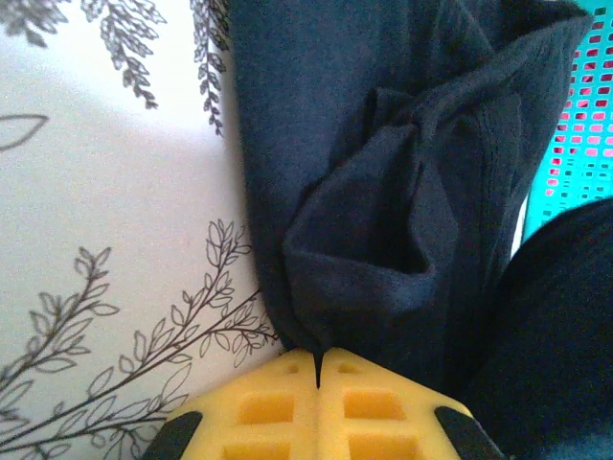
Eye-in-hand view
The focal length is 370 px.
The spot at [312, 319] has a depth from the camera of 3in.
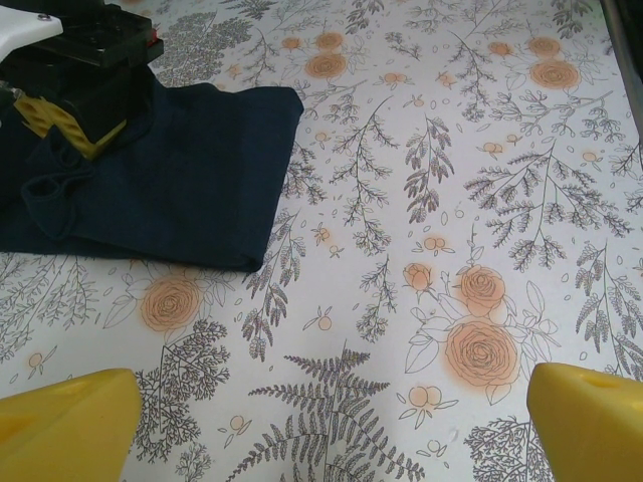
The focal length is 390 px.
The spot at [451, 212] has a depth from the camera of 11in.
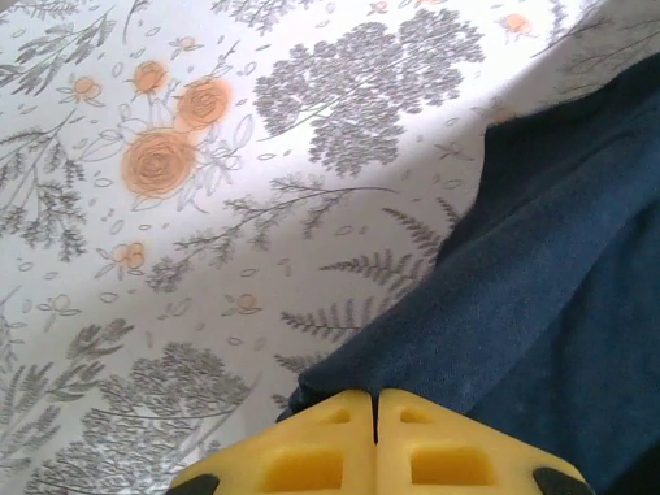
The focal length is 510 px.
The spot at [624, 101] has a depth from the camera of 9in.
